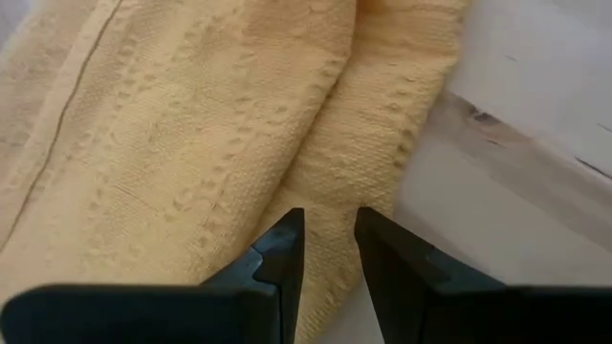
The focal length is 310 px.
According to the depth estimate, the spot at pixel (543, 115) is 9.7 centimeters from the camera.
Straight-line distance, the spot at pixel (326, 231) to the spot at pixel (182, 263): 5.6 centimeters.
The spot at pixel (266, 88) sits 12.4 centimeters from the camera.
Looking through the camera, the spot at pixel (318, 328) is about 10.2 centimeters away.
